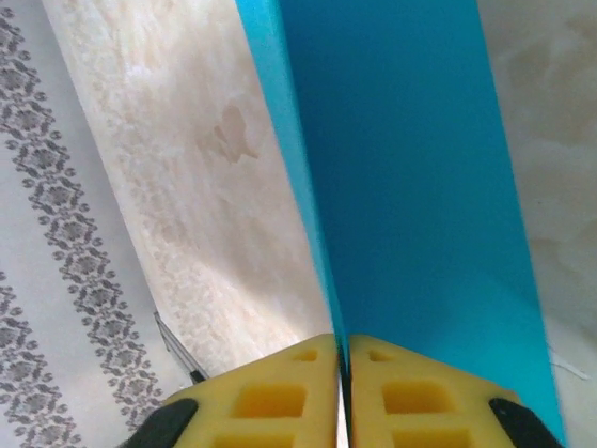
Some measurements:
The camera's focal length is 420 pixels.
Operator: the teal paper at [361, 22] less than 5cm from the end effector fingertips
(yes/no)
Robot: No.
